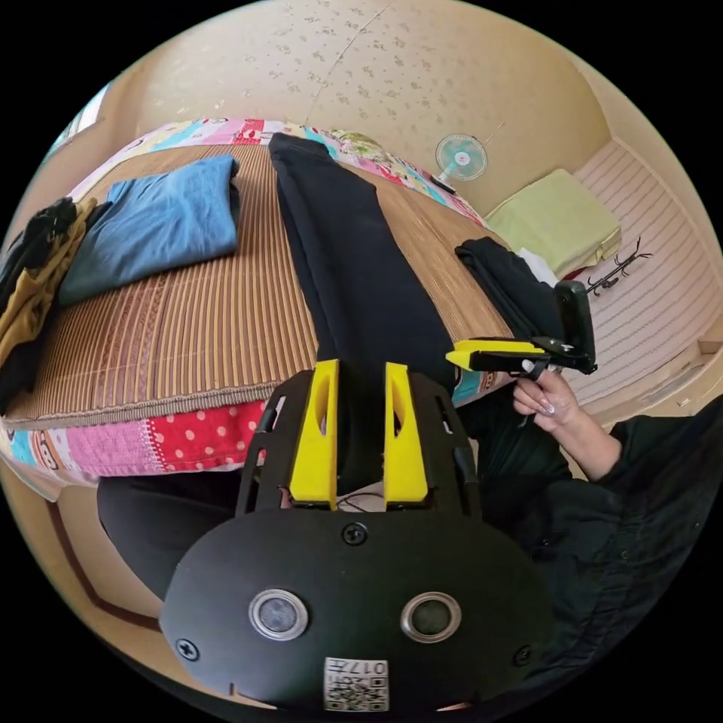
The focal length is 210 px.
### depth from camera for the spot at pixel (307, 212)
Approx. 269 mm

### Figure out whether the spot at pixel (502, 401) or the spot at pixel (221, 322) is nearer the camera.
The spot at pixel (221, 322)

### Need the farther of the spot at pixel (233, 320) and the spot at pixel (253, 250) from the camera.
The spot at pixel (253, 250)

### What's the camera depth reading for the spot at pixel (231, 279)?
Approx. 220 mm

### In the actual world, the spot at pixel (502, 401) is how far from the spot at pixel (221, 322)?
Approx. 675 mm

### Say how far the spot at pixel (233, 320) is from the spot at pixel (253, 250).
Approx. 126 mm

### Let me know whether the spot at pixel (364, 547) is farther from the camera than 20 mm. Reply YES or NO.
YES

